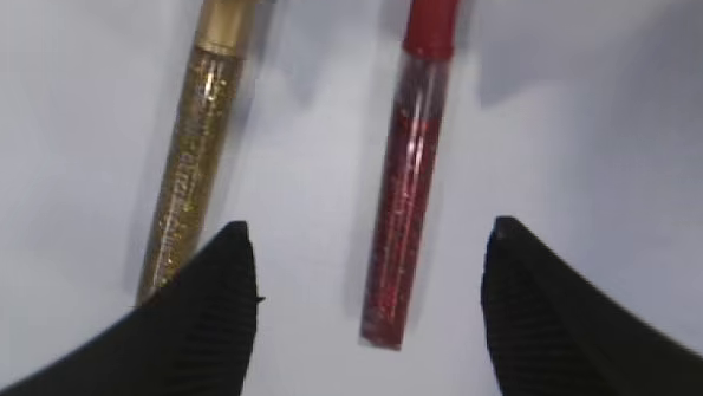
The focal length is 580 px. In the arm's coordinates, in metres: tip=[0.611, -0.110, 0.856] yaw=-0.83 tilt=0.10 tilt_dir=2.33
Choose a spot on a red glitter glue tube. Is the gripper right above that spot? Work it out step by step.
Red glitter glue tube: pixel (409, 143)
Going straight down, the gripper lands at: (380, 126)
Gap right in the image ≈ 0.008 m
Gap up in the image ≈ 0.000 m
Image right, in the arm's axes = (cos(yaw), sin(yaw)) = (cos(-0.83), sin(-0.83)) = (0.675, -0.738)
Image up, in the arm's axes = (-sin(yaw), cos(yaw)) = (0.738, 0.675)
Move = gap right × image right + gap up × image up = 0.008 × (0.675, -0.738) + 0.000 × (0.738, 0.675) = (0.005, -0.006) m
Target = tip + move = (0.611, -0.110) + (0.005, -0.006) = (0.616, -0.116) m
Length of the move = √(0.005² + (-0.006)²) = 0.008 m
Lined up (within 0.02 m)? 0.008 < 0.02, so yes
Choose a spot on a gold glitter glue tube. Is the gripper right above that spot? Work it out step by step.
Gold glitter glue tube: pixel (203, 118)
Going straight down, the gripper lands at: (380, 126)
Gap right in the image ≈ -0.048 m
Gap up in the image ≈ 0.005 m
Image right, in the arm's axes = (cos(yaw), sin(yaw)) = (cos(-0.83), sin(-0.83)) = (0.675, -0.738)
Image up, in the arm's axes = (-sin(yaw), cos(yaw)) = (0.738, 0.675)
Move = gap right × image right + gap up × image up = -0.048 × (0.675, -0.738) + 0.005 × (0.738, 0.675) = (-0.029, 0.039) m
Target = tip + move = (0.611, -0.110) + (-0.029, 0.039) = (0.582, -0.071) m
Length of the move = √((-0.029)² + 0.039²) = 0.049 m
Lined up (within 0.02 m)? 0.049 ≥ 0.02, so no
